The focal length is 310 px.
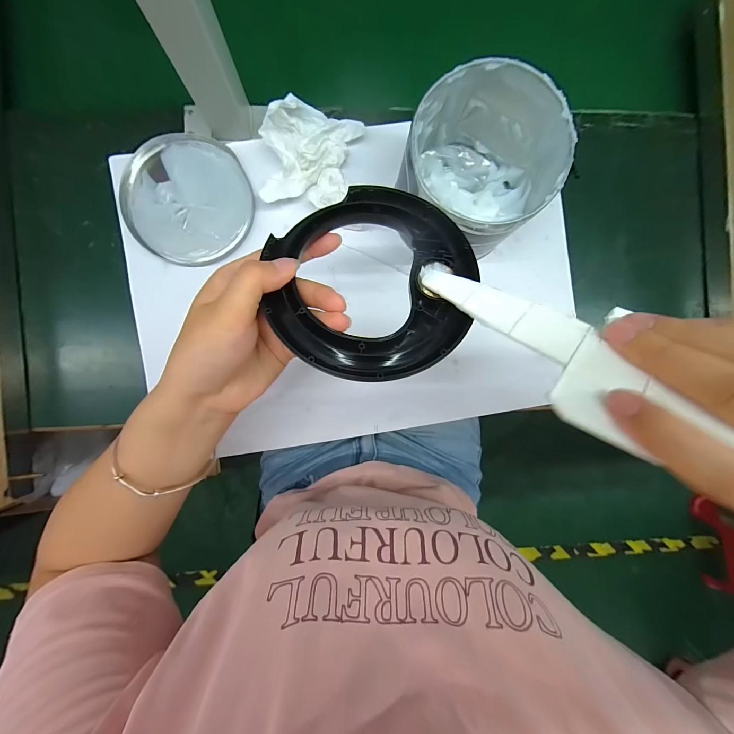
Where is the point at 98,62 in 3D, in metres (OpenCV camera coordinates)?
(-0.375, -0.426, 0.432)

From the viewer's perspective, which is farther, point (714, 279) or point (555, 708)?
point (714, 279)

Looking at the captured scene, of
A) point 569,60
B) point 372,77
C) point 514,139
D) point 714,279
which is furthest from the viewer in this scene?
point 372,77

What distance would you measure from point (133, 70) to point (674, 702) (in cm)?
90.7

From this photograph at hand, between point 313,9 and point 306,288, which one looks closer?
point 306,288

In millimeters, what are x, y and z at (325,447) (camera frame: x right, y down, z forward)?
(-64, 124, 472)

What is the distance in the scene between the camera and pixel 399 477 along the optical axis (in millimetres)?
395

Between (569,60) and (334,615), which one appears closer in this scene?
(334,615)

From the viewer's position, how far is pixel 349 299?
0.328 metres

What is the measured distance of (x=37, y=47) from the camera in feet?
1.149

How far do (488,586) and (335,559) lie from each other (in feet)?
0.336

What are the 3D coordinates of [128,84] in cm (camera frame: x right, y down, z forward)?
(-36.9, -43.6, 47.6)

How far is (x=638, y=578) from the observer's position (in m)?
1.208

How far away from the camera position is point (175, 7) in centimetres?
20.4

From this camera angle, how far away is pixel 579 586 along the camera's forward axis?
3.829 feet

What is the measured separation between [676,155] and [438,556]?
498mm

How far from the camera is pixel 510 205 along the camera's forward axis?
0.316 m

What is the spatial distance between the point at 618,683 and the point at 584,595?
1374 millimetres

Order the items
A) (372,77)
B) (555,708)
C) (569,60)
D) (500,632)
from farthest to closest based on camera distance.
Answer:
(372,77) > (569,60) > (500,632) > (555,708)

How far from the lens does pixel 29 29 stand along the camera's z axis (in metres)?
0.340

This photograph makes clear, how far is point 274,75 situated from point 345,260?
611 mm

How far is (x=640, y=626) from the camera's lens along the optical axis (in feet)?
3.805
